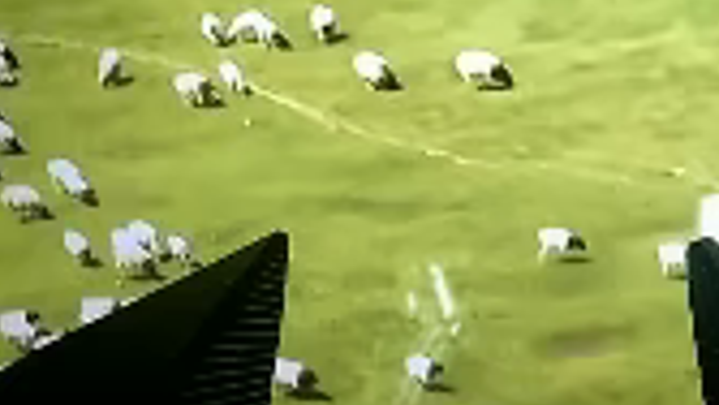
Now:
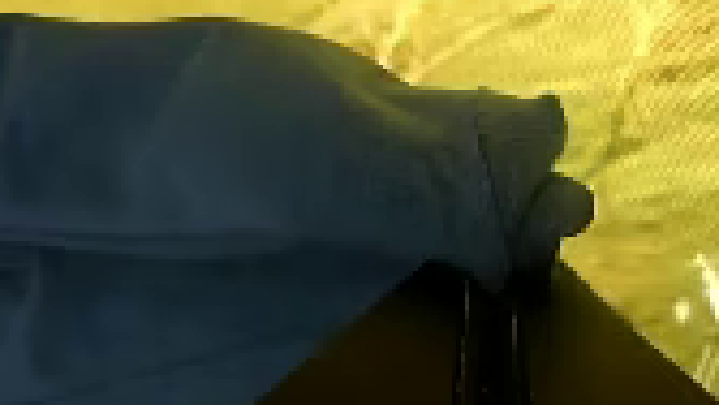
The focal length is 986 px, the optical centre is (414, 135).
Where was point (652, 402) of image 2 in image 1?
on the gripper
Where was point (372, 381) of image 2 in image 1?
on the gripper
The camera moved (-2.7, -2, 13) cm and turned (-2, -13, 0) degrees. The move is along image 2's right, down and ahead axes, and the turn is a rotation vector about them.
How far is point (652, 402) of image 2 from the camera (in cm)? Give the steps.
In image 1: it moves with the camera, so can't triangulate
Depth ≈ 11.1 cm
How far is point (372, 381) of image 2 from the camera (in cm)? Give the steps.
In image 1: it moves with the camera, so can't triangulate
Depth ≈ 11.6 cm
